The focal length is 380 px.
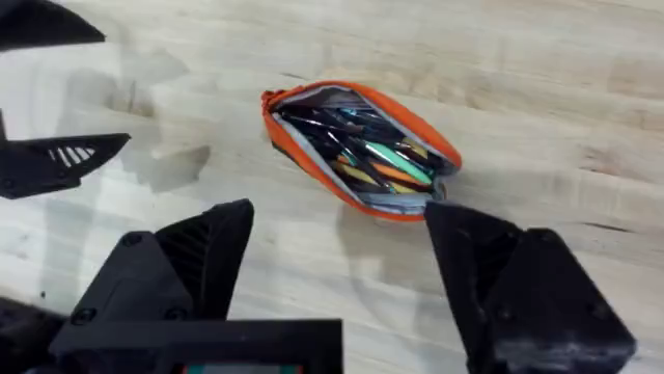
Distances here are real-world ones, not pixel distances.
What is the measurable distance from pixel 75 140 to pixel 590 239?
0.53m

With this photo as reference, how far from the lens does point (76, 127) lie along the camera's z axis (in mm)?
519

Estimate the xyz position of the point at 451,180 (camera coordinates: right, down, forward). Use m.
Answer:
(0.136, -0.002, 0.447)

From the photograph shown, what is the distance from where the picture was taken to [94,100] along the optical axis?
517 mm

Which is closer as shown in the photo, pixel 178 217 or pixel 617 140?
pixel 617 140

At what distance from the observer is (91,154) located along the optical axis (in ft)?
1.09

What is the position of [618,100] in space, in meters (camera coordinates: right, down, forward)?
(0.315, -0.091, 0.422)

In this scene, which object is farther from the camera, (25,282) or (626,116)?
(25,282)

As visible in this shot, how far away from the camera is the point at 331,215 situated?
0.47 metres

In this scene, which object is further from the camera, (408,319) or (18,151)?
(408,319)

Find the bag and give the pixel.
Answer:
(411, 110)

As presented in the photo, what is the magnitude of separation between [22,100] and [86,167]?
325mm

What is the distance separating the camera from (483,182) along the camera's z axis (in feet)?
1.45

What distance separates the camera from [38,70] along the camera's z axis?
0.53 m

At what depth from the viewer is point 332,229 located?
0.47 metres

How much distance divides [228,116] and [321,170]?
177 millimetres

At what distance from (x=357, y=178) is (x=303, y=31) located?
201 mm

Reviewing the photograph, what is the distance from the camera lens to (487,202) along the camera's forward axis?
441mm
